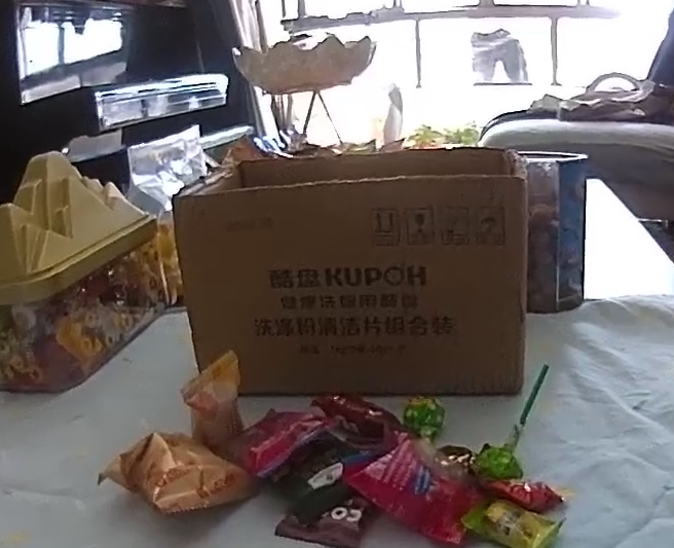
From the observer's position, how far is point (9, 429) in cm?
44.1

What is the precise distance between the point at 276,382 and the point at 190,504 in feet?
0.48

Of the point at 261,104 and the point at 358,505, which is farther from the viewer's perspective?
the point at 261,104

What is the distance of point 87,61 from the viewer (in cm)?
215.0

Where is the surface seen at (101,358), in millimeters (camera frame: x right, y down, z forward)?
(-212, 67, 535)

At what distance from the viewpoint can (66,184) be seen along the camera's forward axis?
1.777ft

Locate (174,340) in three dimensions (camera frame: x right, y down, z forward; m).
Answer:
(-0.149, 0.056, 0.564)

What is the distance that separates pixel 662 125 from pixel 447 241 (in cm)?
205.3

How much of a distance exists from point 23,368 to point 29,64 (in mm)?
1669

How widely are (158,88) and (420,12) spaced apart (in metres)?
2.57

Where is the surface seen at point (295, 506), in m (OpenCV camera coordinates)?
(-0.024, 0.117, 0.309)

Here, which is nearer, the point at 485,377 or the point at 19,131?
the point at 485,377

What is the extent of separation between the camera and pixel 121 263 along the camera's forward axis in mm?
584

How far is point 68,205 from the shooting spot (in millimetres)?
534

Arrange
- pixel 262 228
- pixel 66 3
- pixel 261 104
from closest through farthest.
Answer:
pixel 262 228
pixel 66 3
pixel 261 104

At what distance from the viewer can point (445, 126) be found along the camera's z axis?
13.569 feet

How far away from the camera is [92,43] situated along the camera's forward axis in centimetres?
216.2

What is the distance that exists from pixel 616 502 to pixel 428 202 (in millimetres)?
201

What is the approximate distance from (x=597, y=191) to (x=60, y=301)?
92.5cm

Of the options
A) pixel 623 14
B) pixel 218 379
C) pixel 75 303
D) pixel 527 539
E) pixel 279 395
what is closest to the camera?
pixel 527 539

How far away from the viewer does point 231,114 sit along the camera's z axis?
2792mm

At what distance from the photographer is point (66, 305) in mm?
505

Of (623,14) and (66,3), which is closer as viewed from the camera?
(66,3)
